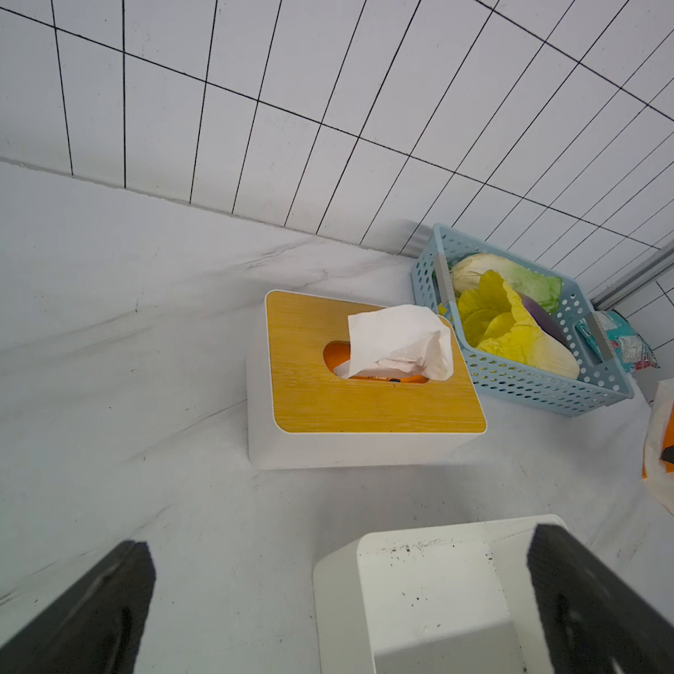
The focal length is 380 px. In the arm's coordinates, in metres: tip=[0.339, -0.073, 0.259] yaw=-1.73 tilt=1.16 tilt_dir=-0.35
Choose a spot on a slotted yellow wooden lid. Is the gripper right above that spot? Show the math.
Slotted yellow wooden lid: at (320, 403)
Where the gripper would land: (185, 614)
Gap right in the picture ≈ 0.065 m
Gap up in the picture ≈ 0.126 m
Picture right, in the arm's axes = (cos(yaw), sin(yaw)) = (cos(-1.73), sin(-1.73)) = (-0.159, -0.987)
Picture up, in the arm's axes = (-sin(yaw), cos(yaw)) = (0.987, -0.159)
Move = gap right · picture right + gap up · picture up = 0.065 · (-0.159, -0.987) + 0.126 · (0.987, -0.159) = (0.114, -0.084) m
New position = tip + move = (0.339, -0.073) + (0.114, -0.084) = (0.453, -0.157) m
Distance to move = √(0.114² + (-0.084)²) = 0.142 m
Lined up (within 0.02 m)? 0.142 ≥ 0.02, so no
